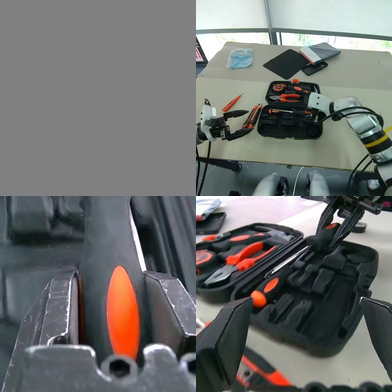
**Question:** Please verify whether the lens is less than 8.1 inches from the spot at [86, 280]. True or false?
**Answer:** True

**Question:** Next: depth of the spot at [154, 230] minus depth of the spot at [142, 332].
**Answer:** Approx. 2.7 inches

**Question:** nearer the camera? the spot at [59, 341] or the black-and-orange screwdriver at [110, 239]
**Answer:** The spot at [59, 341]

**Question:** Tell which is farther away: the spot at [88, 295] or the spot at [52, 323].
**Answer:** The spot at [88, 295]

